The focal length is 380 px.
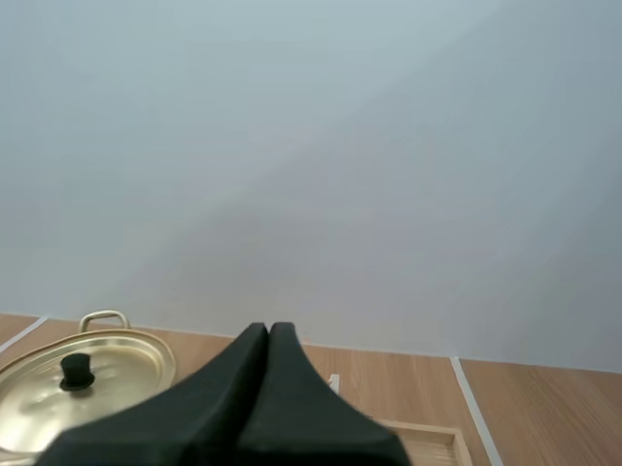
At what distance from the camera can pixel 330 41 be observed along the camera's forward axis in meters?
0.411

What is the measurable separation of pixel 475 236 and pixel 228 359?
43.6cm

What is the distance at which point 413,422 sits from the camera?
0.394 m

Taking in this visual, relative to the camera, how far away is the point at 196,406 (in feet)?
0.206

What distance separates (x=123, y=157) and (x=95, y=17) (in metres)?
0.155

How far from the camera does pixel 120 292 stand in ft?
1.714

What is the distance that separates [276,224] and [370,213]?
118 millimetres

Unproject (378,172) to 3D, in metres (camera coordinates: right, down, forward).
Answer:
(0.076, -0.076, 0.450)

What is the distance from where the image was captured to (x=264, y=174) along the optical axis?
1.511 ft

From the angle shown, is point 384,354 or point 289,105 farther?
point 384,354

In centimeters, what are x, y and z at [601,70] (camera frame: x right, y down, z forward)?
(30.6, -17.7, 39.9)

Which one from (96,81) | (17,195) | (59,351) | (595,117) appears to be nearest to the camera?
(59,351)

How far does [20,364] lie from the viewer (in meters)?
0.352

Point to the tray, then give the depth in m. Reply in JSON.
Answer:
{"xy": [428, 440], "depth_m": 0.357}

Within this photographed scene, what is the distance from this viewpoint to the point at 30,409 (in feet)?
0.959

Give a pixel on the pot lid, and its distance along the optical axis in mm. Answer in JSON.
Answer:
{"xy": [88, 380], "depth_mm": 329}

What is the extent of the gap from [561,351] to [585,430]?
123mm

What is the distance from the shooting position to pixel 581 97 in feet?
1.340

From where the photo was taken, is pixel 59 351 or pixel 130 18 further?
pixel 130 18
